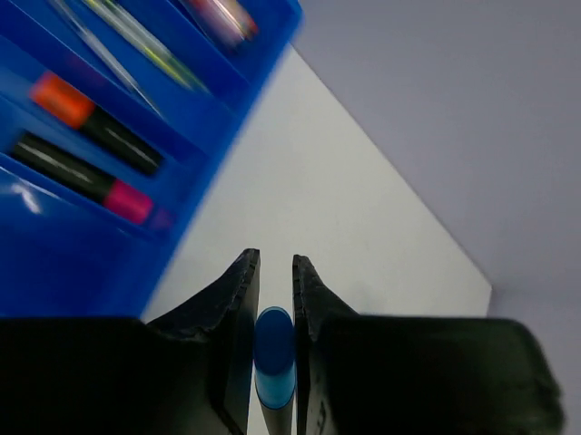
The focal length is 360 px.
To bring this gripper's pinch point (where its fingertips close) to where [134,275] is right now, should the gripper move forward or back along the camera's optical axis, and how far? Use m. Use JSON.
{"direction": "forward", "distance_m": 0.140}

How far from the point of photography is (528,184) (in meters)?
0.498

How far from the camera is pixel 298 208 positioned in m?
0.454

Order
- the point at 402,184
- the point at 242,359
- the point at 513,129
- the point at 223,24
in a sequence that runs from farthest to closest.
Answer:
the point at 402,184, the point at 513,129, the point at 223,24, the point at 242,359

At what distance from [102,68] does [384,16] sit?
27.4 cm

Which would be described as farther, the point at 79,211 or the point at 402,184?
the point at 402,184

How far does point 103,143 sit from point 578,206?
1.964 feet

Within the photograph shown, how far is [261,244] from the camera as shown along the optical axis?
1.367ft

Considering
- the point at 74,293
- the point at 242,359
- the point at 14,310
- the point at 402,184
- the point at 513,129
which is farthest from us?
the point at 402,184

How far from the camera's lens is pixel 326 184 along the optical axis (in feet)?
1.601

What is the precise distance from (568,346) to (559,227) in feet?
1.292

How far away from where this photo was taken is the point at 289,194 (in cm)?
44.3

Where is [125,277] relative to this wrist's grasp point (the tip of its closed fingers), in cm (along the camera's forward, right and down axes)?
(15.7, -13.6, 3.2)

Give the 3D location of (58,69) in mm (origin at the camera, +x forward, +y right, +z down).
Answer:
(268, -176, -115)

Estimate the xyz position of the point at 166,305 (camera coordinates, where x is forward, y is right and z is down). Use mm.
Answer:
(343, -120, 82)

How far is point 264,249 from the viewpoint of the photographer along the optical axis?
419mm

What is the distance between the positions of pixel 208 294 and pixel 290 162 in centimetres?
36.0

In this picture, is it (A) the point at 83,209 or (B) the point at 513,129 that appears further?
(B) the point at 513,129

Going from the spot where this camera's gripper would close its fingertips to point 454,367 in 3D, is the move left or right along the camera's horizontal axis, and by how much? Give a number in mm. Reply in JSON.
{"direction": "right", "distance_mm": 21}

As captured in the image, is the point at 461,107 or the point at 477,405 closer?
the point at 477,405

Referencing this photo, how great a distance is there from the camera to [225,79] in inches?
13.27

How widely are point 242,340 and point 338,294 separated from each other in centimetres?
42.9

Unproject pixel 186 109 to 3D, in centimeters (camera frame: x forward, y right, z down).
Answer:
(34.9, -10.2, -11.0)

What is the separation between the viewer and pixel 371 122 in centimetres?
51.2

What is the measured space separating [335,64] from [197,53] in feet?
0.626

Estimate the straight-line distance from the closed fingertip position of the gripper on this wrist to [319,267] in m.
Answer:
0.338

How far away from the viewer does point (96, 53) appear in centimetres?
29.3
